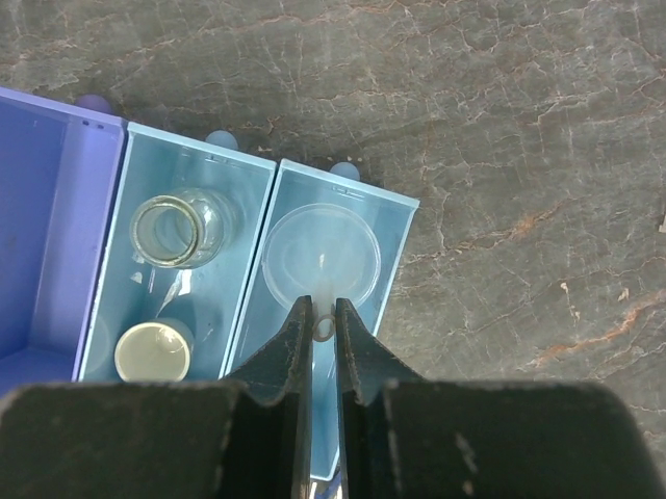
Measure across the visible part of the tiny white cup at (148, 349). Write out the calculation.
Real span ≈ 4.5 cm
Edge pixels: (116, 349), (191, 349)
Span in pixels = 191 - 116 = 75 px
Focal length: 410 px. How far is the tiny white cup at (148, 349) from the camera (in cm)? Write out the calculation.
Depth = focal length × real span / span in pixels = 410 × 4.5 / 75 = 24.6 cm
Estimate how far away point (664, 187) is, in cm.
29.5
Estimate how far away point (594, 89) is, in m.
0.28
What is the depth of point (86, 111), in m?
0.19
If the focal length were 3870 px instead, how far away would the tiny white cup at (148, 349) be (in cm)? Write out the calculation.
Depth = focal length × real span / span in pixels = 3870 × 4.5 / 75 = 232.2 cm
